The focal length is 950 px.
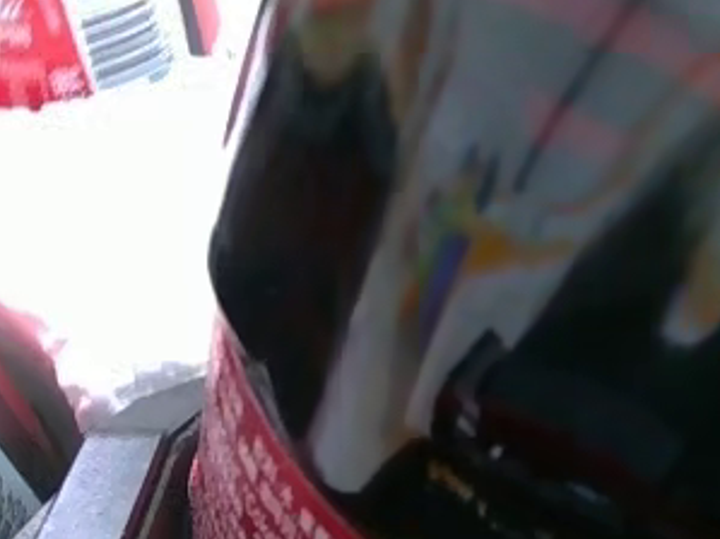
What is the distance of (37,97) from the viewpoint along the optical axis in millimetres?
139

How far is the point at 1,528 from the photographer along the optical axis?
8.2 centimetres

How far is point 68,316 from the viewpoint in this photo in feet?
0.34

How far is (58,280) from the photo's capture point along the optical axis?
0.11m

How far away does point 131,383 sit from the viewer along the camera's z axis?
93mm

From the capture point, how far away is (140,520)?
6.9cm

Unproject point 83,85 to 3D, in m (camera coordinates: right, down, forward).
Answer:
(-0.039, -0.026, 0.140)

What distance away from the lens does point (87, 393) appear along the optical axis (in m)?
0.09

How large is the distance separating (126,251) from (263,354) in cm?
6.2

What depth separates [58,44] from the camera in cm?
13.7

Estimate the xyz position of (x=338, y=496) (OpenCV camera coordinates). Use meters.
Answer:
(-0.001, 0.013, 0.054)

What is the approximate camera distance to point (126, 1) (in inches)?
5.37

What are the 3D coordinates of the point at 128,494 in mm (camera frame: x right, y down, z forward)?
(-17, 17, 71)
